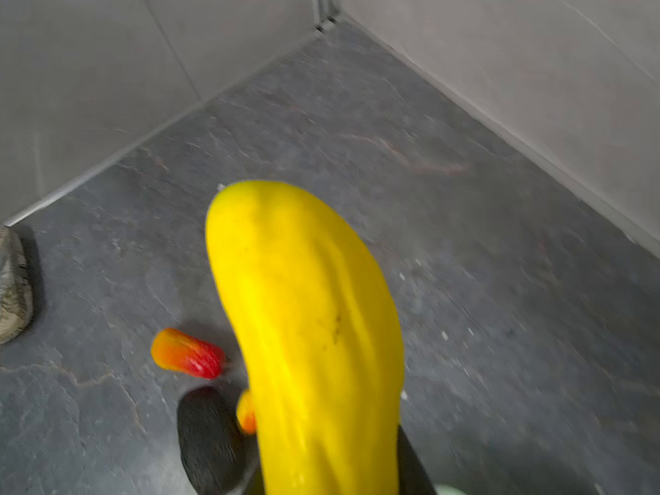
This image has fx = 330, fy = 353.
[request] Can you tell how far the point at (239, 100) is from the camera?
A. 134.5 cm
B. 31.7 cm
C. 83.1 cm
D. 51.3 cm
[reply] D.
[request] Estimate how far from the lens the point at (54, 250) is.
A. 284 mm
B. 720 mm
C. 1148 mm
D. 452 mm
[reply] D.
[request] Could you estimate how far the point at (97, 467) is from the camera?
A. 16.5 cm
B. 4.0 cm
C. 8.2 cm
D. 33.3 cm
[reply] D.
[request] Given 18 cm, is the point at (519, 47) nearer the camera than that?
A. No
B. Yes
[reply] A.
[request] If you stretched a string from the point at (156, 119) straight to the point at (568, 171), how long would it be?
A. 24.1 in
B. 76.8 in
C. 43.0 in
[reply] A.
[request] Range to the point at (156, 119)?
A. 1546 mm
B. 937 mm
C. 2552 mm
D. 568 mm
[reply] D.
